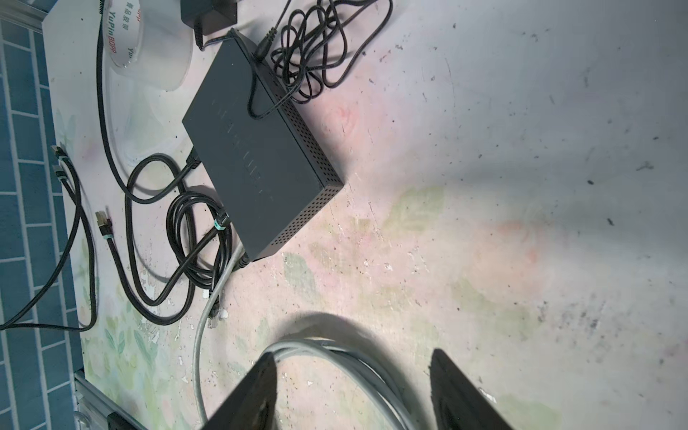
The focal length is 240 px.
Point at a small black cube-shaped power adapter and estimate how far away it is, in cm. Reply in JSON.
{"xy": [211, 15], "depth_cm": 22.4}
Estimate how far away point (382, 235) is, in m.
0.182
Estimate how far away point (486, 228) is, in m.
0.150
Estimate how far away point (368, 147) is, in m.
0.182
